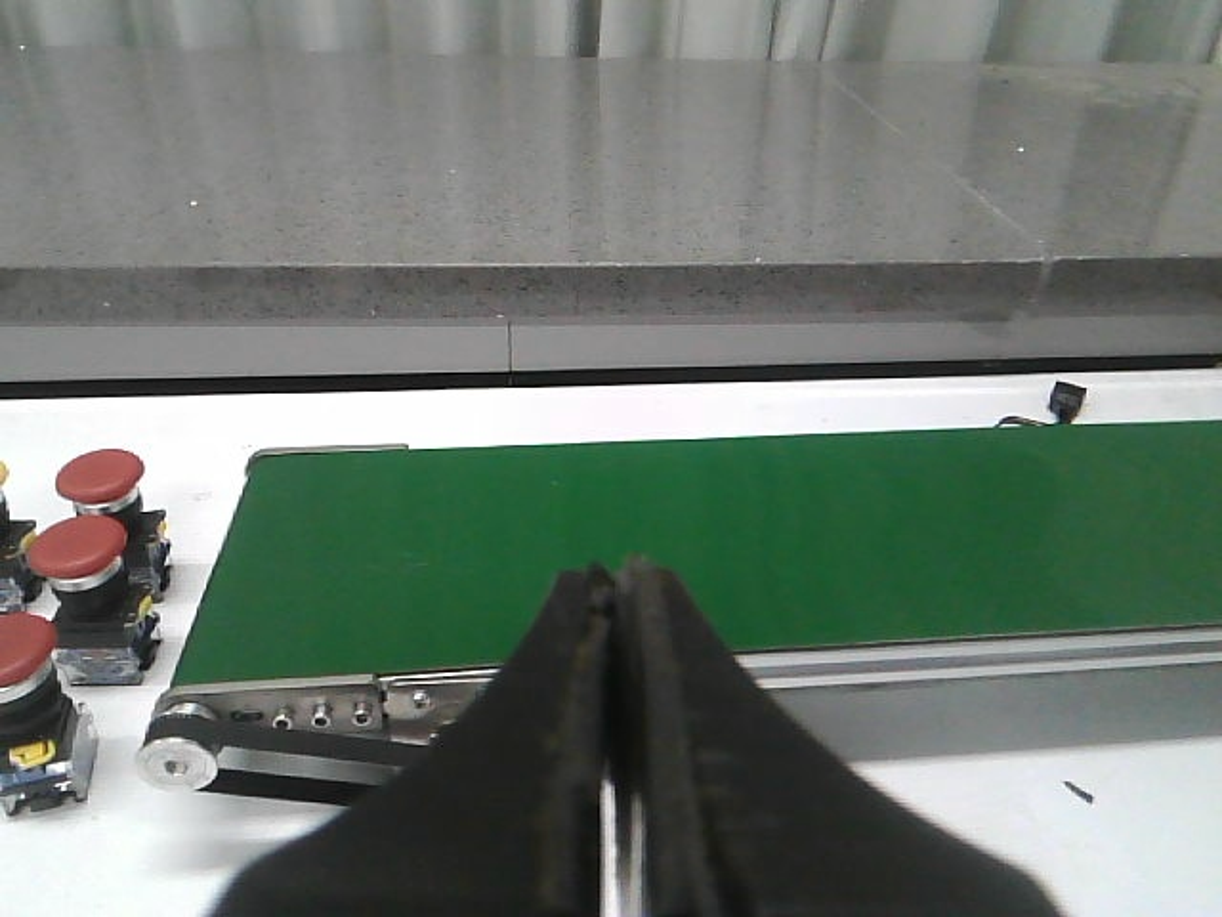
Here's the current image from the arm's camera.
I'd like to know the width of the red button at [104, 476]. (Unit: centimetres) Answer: 3.7
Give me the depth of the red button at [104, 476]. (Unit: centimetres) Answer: 44.8
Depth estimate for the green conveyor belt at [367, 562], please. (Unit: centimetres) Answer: 40.7
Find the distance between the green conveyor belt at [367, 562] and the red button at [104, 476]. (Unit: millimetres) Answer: 146
